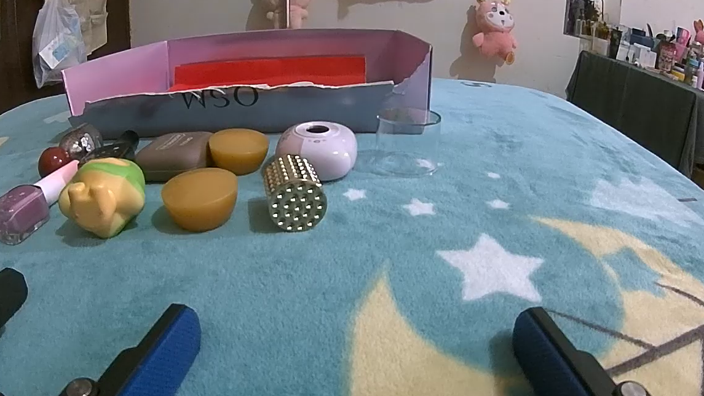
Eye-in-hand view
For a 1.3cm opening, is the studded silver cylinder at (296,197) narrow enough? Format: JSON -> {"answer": false}
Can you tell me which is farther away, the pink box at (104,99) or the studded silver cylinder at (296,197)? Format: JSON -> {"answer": "pink box"}
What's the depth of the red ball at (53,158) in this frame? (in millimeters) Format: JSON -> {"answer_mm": 198}
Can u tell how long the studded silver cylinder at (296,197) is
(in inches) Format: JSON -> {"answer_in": 1.5}
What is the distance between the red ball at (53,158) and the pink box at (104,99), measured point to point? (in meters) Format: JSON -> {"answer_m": 0.068}
